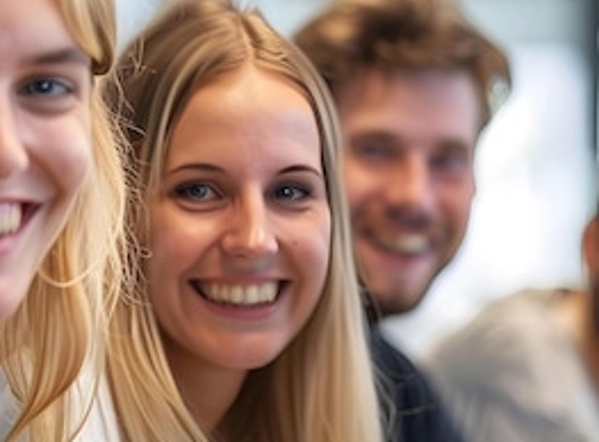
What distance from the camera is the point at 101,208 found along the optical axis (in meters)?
1.48

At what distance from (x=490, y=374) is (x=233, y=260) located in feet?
4.29

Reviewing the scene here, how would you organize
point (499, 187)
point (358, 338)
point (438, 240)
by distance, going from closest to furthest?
1. point (358, 338)
2. point (438, 240)
3. point (499, 187)

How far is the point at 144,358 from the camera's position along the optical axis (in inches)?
66.9

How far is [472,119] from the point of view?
2.80m

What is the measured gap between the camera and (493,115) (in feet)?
9.44

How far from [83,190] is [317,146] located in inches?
15.6

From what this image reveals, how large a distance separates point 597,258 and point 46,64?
75.6 inches

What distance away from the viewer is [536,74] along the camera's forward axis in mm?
8294

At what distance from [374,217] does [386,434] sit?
1.95ft

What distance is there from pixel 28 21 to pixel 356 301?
69cm

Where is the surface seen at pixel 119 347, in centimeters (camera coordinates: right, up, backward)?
(-15, -10, -170)

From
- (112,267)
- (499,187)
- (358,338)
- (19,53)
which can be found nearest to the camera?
(19,53)

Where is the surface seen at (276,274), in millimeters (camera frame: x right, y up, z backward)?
(-20, -46, -1774)

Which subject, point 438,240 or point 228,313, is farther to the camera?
point 438,240

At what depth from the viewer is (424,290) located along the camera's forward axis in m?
2.84

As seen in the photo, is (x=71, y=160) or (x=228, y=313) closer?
(x=71, y=160)

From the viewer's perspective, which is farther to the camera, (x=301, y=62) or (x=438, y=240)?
(x=438, y=240)

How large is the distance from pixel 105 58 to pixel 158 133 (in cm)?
38

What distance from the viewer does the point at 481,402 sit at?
298cm

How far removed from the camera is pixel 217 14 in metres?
1.85

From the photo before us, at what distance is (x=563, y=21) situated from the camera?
8.27 metres

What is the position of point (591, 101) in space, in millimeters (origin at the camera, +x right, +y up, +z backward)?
(1152, 472, -8239)
